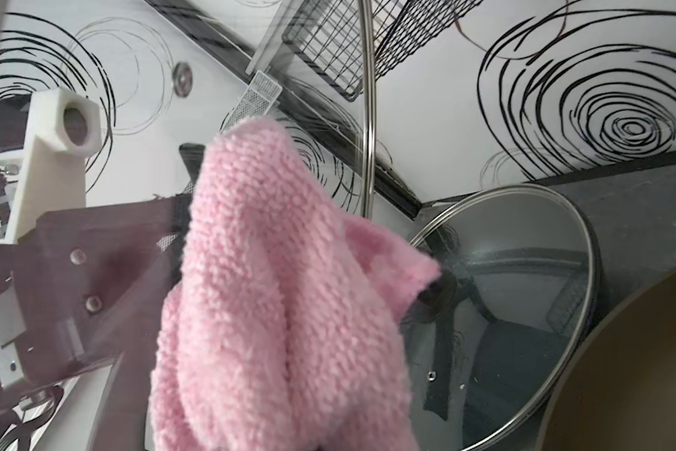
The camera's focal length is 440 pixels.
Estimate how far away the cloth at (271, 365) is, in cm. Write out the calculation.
Real size ≈ 5.3 cm
Endpoints: (157, 362), (407, 369)
Apparent size = √((407 - 157)² + (369 - 362)²) = 250 px
Distance from the camera = focal length × real size / apparent size = 440 × 5.3 / 250 = 9.3 cm
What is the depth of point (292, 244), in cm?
9.2
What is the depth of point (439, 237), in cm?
59.9
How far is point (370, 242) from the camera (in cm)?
11.8
